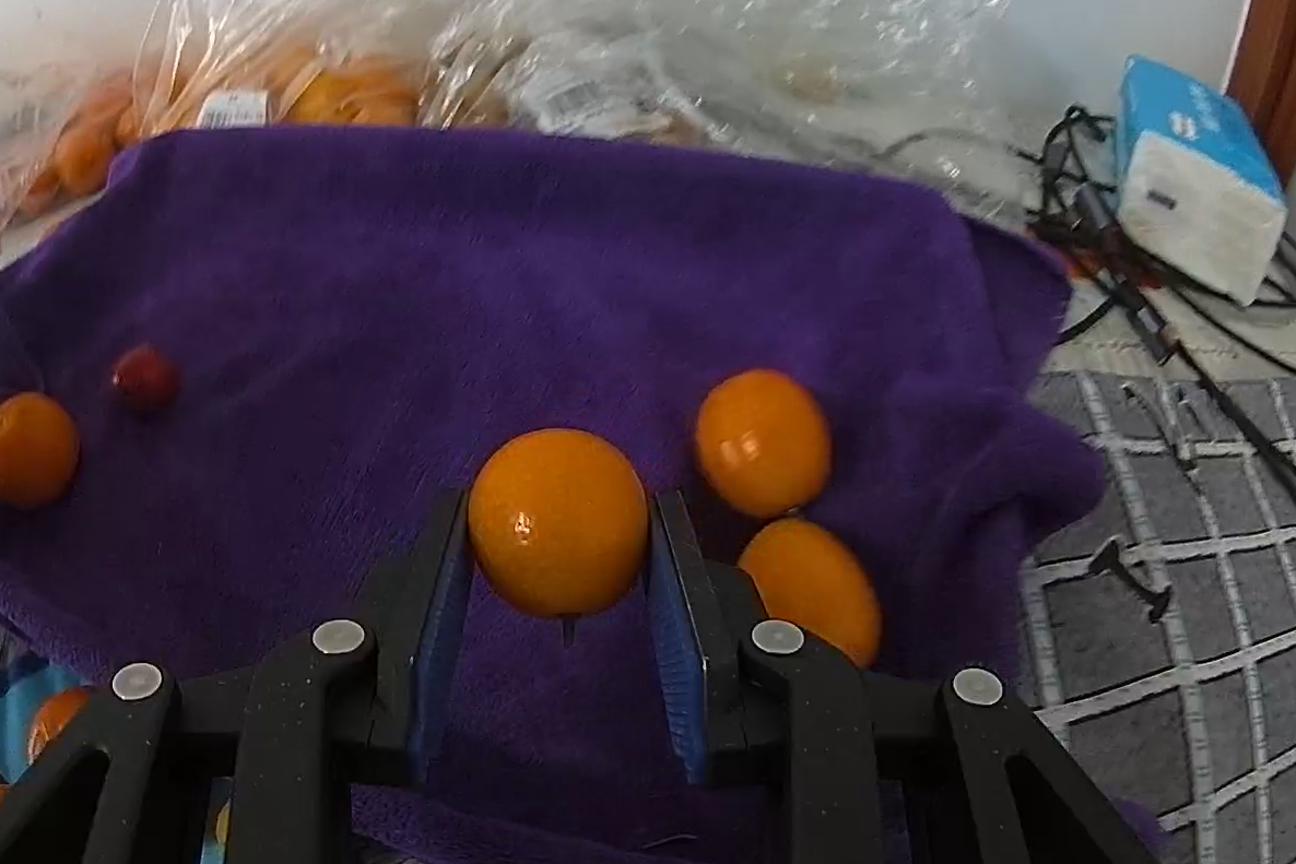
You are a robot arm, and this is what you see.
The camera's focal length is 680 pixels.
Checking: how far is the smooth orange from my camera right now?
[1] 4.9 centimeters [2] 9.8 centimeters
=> 2
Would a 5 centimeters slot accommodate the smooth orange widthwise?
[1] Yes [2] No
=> 1
